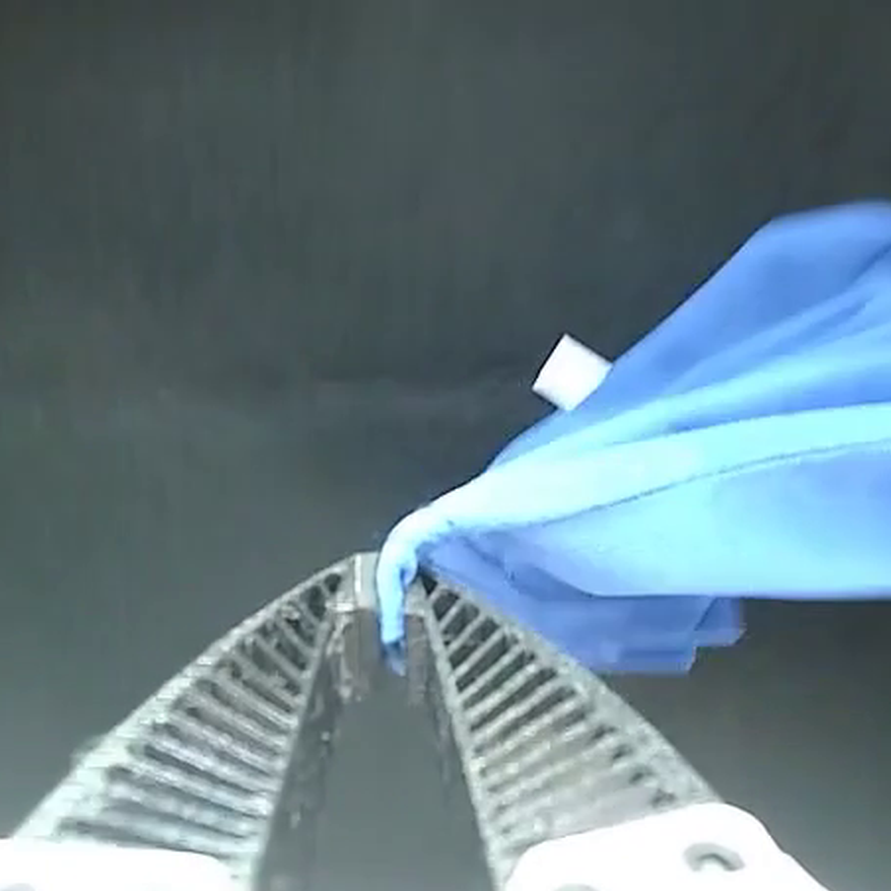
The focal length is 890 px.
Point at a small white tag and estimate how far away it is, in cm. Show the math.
Location: (568, 369)
Endpoints: (552, 402), (588, 348)
Size in pixels = sqrt((588 - 552)^2 + (402 - 348)^2) = 65 px
True size ≈ 2.1 cm
Depth = focal length * true size / size in pixels = 890 * 2.1 / 65 = 28.8 cm
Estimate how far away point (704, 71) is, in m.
0.293
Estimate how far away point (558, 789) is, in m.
0.091
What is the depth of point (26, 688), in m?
0.322
